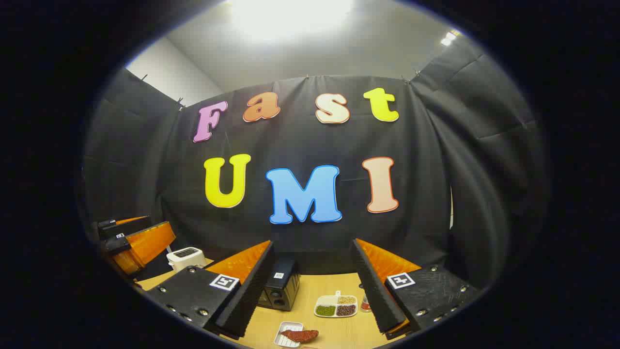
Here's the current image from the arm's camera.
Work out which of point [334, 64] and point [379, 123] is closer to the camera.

Point [379, 123].

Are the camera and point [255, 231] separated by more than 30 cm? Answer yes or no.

Yes.

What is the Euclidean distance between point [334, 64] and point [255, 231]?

About 223.5 cm.

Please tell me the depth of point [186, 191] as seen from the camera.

About 70.2 cm.

